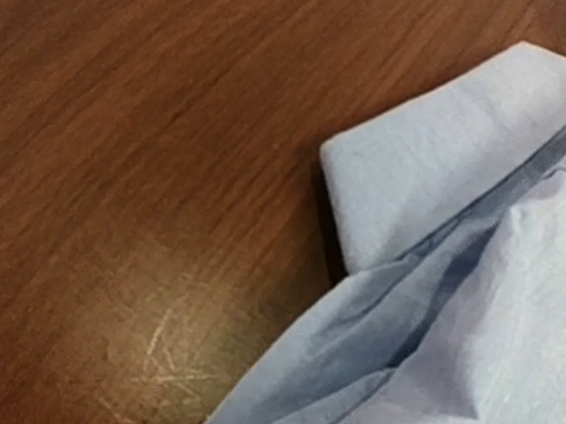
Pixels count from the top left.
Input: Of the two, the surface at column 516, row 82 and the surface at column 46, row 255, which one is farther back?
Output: The surface at column 516, row 82.
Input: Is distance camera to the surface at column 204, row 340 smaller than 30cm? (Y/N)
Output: Y.
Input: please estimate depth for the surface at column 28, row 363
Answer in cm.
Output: Approx. 12.4cm.
